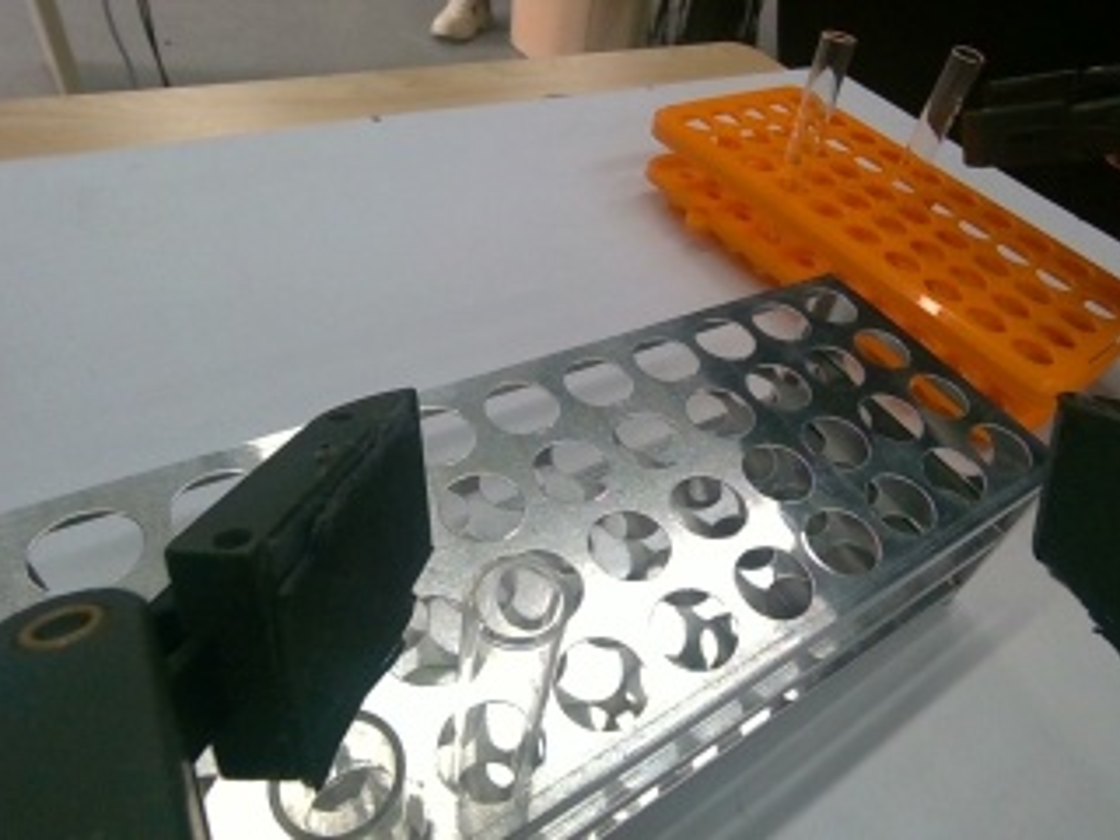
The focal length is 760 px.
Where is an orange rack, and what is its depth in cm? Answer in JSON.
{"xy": [859, 215], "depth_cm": 35.9}
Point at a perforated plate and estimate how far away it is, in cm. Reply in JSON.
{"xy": [761, 477], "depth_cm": 19.0}
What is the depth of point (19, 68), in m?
1.661
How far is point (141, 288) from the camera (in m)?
0.296
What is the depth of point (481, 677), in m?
0.141
